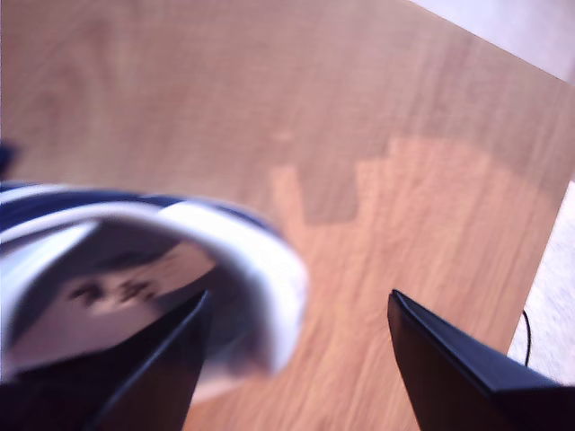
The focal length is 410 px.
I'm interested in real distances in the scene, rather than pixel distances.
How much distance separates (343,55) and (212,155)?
0.09 meters

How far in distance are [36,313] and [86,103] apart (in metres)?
0.11

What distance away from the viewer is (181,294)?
21.5 cm

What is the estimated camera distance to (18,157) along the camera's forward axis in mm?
206

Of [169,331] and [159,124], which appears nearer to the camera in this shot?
[169,331]

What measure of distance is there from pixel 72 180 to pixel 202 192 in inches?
2.55

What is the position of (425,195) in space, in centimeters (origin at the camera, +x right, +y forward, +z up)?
(7.7, 23.7, 1.2)

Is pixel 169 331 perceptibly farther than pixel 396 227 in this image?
No

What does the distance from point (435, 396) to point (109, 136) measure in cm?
19.1

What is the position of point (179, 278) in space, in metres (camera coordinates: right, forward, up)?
(-0.060, 0.215, -0.033)

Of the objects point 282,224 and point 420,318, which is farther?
point 282,224

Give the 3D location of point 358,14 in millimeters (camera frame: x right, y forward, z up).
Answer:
(37, 232, 114)

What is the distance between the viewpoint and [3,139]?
0.672 feet

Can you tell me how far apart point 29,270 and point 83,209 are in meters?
0.03

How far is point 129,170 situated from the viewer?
0.21 metres

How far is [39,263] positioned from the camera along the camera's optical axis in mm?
136

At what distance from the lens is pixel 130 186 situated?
213mm

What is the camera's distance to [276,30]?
225mm

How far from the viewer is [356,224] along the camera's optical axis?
230 mm

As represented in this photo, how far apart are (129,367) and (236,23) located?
193 mm

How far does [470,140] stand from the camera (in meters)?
0.24
